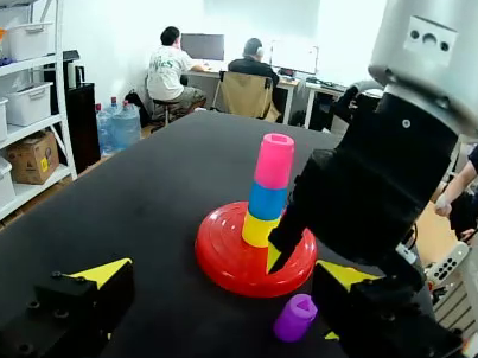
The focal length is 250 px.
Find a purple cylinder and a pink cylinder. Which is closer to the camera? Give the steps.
Purple cylinder: pixel (299, 312), depth ≈ 20.0 cm
Pink cylinder: pixel (278, 148), depth ≈ 26.0 cm
Comparison: 20.0 < 26.0
Closer to the camera: purple cylinder
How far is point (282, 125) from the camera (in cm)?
89.4
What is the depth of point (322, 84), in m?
2.127
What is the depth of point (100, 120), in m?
1.886
